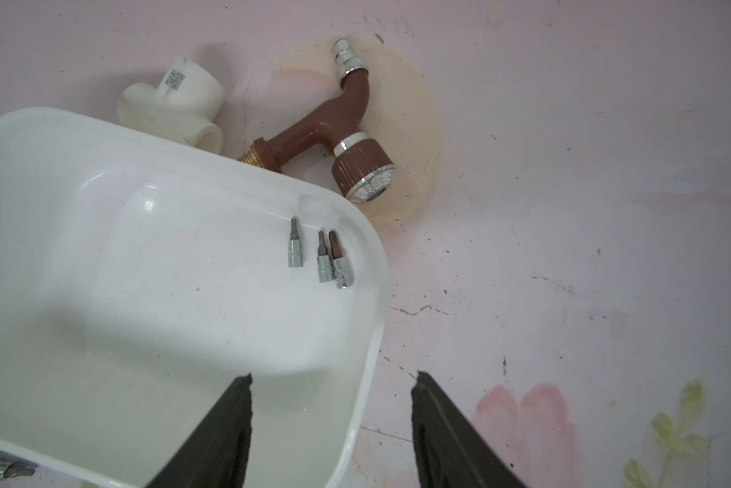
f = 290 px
[request] What distance is the white pipe fitting near (172, 112) from the camera at, in cm? Leave out the unit.
[reply] 18.4
[request] How far are you from the brown tap fitting near (362, 167)? Measure from the fingertips. Give it in cm. Leave out the unit.
[reply] 12.0
[request] How far apart sideways are the gripper tips and the white pipe fitting near (172, 112), and in what direction, in cm? Leave out the unit. Positive means right.
[reply] -10.3
